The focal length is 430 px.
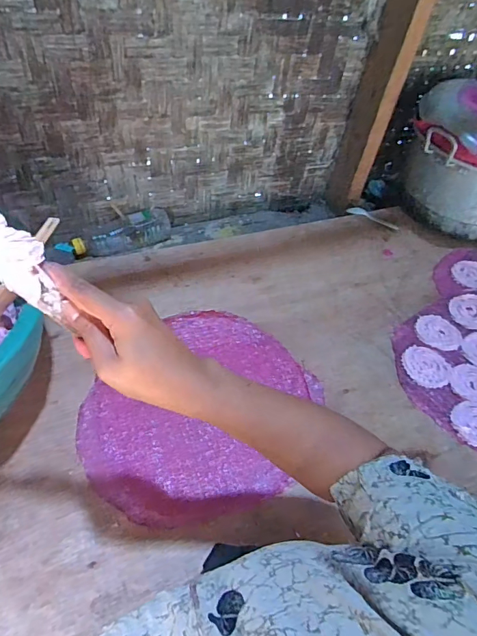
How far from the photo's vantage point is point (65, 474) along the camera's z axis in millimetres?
589

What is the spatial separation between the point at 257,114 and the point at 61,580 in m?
0.912

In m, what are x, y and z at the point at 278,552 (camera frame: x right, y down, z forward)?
(0.033, 0.196, 0.357)

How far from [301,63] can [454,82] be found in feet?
1.063

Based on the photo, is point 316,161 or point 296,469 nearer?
point 296,469

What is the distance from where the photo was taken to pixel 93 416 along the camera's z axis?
639 millimetres

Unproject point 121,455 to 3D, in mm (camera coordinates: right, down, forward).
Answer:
(-165, 196, 607)

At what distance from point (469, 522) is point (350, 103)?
936 mm

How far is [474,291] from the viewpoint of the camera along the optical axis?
0.862 meters

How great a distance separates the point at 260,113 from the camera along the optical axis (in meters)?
0.944

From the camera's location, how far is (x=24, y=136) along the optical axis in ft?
2.678

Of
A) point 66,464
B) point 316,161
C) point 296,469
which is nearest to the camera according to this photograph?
point 296,469

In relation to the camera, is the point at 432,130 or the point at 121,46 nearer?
the point at 121,46

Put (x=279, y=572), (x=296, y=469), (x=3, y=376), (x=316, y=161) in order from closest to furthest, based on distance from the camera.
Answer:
(x=279, y=572) → (x=296, y=469) → (x=3, y=376) → (x=316, y=161)

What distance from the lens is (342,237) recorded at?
960 millimetres

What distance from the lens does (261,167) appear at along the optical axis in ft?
3.463

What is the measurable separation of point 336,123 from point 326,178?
0.149 m

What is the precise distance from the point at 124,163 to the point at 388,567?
2.925 ft

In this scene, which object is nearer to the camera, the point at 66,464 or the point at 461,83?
the point at 66,464

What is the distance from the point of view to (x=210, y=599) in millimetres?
334

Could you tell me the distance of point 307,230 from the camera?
99.9 centimetres

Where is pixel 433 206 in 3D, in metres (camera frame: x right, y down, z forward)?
(0.425, -0.242, 0.930)

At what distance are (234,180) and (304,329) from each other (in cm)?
46.6
